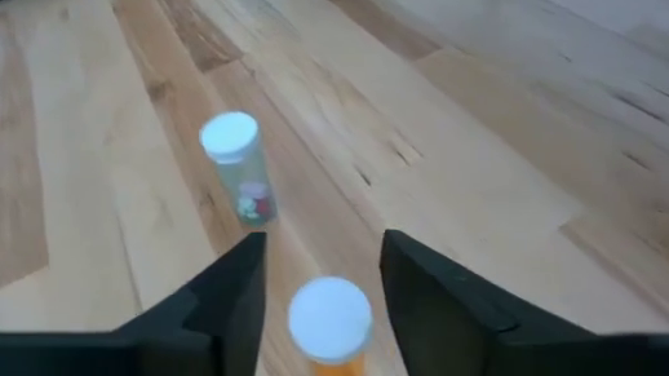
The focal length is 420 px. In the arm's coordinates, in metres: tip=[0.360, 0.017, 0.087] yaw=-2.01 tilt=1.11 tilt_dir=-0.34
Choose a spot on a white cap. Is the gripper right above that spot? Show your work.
White cap: at (328, 313)
Going straight down, the gripper lands at: (341, 304)
Offset right in the picture ≈ -0.005 m
Offset up in the picture ≈ -0.002 m
Picture right, in the arm's axes = (cos(yaw), sin(yaw)) = (cos(-2.01), sin(-2.01)) = (-0.425, -0.905)
Picture up, in the arm's axes = (-sin(yaw), cos(yaw)) = (0.905, -0.425)
Move = offset right × picture right + offset up × picture up = -0.005 × (-0.425, -0.905) + (-0.002) × (0.905, -0.425) = (0.000, 0.005) m
New position = tip + move = (0.360, 0.017) + (0.000, 0.005) = (0.360, 0.022) m
Length of the move = √(0.000² + 0.005²) = 0.005 m
Lined up (within 0.02 m)? 0.005 < 0.02, so yes
